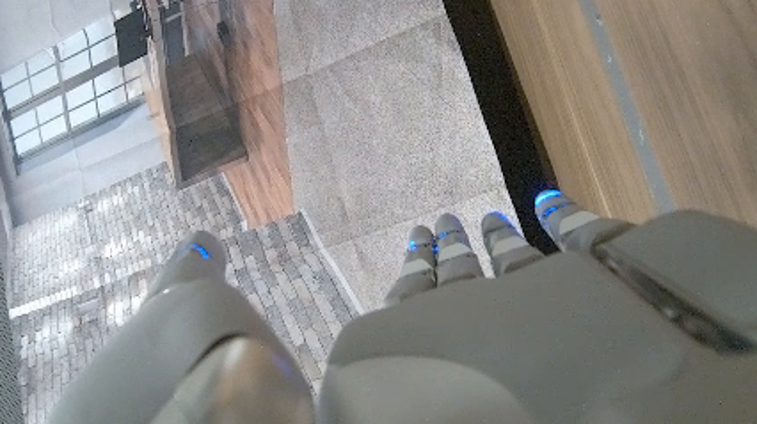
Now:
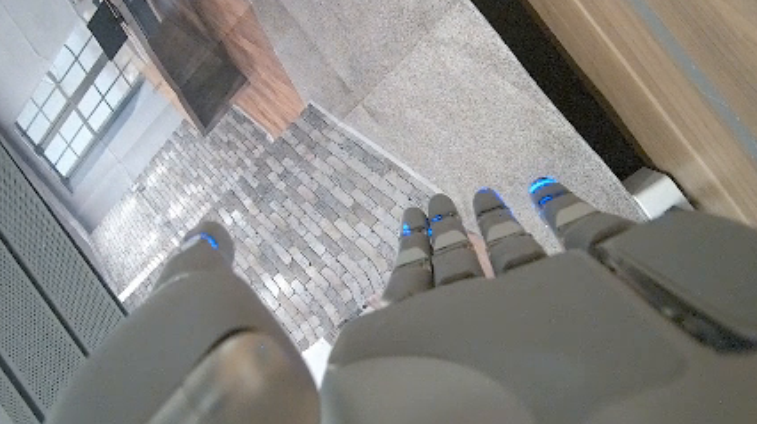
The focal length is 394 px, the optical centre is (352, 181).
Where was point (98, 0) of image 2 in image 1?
[136, 5]
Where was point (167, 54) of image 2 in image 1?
[179, 89]
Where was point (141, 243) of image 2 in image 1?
[60, 266]
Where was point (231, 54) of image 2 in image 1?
[242, 121]
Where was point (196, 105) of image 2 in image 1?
[183, 153]
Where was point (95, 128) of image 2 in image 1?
[72, 124]
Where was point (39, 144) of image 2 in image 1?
[10, 110]
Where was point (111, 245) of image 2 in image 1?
[29, 251]
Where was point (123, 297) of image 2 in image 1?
[14, 314]
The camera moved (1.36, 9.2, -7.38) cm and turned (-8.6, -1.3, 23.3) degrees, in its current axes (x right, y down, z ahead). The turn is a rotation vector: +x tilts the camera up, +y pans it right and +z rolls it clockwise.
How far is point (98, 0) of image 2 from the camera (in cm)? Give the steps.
Same point in image 1: (136, 5)
Lens distortion: small, but non-square pixels can throw off triangulation
Depth by eye ≈ 67.2 cm
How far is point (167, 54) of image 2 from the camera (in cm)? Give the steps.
Same point in image 1: (179, 89)
Lens distortion: small, but non-square pixels can throw off triangulation
Depth by eye ≈ 65.0 cm
